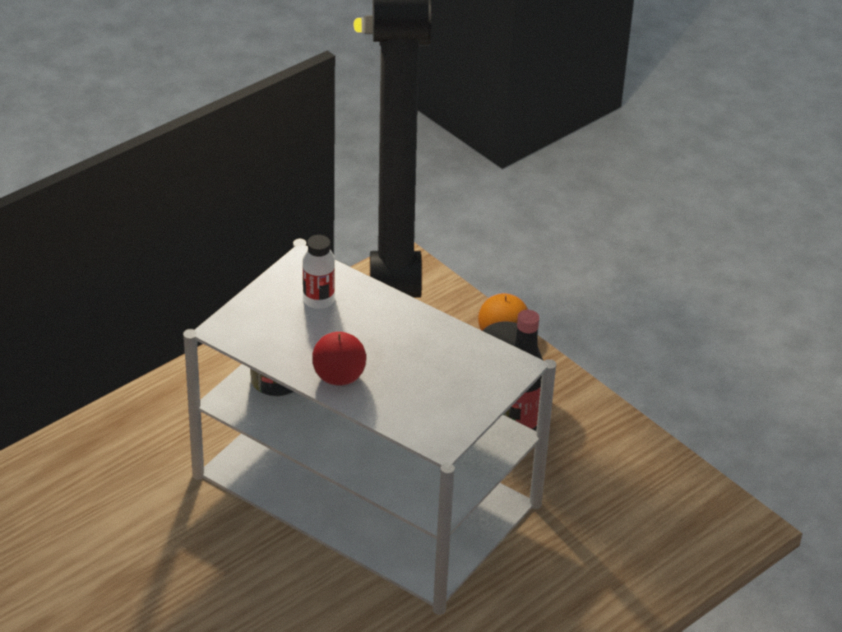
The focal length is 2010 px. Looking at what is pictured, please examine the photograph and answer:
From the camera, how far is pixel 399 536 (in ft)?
9.070

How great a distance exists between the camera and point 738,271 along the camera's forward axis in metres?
4.189

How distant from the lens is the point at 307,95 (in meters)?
3.226

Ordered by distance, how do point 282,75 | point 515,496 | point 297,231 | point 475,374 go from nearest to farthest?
point 475,374 → point 515,496 → point 282,75 → point 297,231

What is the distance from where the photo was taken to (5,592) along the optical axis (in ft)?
8.773

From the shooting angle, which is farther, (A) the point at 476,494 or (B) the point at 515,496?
(B) the point at 515,496

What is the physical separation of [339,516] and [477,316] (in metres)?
0.479

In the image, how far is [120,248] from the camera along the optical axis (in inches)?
122.78

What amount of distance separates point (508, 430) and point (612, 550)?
0.727 feet

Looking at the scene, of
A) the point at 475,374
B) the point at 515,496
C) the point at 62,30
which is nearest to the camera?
the point at 475,374

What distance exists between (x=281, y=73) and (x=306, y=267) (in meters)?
0.597

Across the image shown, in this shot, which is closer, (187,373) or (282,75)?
(187,373)

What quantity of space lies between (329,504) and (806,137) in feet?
6.964

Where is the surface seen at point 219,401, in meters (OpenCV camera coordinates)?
(-0.276, 0.118, 2.763)

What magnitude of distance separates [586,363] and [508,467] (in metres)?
1.296

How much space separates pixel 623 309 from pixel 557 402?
1133 millimetres

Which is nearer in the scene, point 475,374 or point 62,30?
point 475,374

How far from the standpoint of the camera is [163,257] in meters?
3.197

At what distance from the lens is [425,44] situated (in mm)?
2957

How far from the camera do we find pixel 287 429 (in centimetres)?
272.8

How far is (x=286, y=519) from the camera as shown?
109.48 inches

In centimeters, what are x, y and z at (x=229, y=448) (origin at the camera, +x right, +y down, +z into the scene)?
(-27.4, 19.0, 288.0)

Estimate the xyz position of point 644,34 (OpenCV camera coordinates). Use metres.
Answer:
(0.539, -0.678, 4.848)
